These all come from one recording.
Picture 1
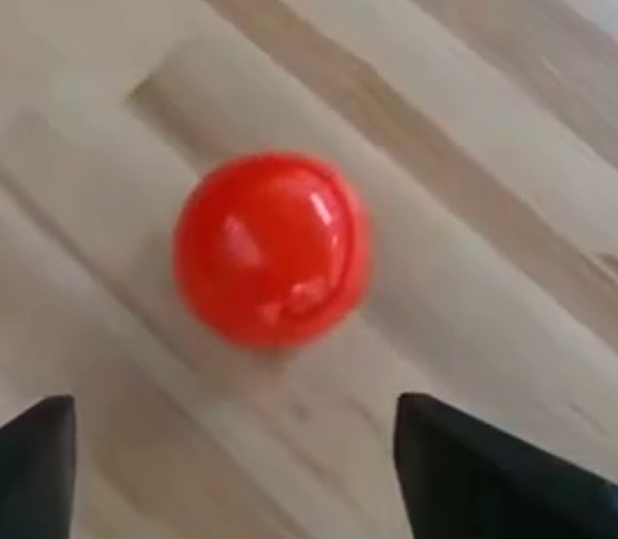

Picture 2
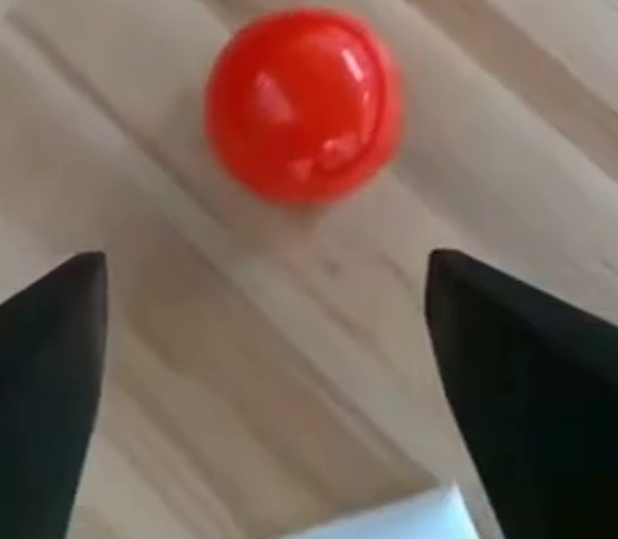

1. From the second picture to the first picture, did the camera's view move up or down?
up
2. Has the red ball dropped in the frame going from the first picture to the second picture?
no
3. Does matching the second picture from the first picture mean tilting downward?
yes
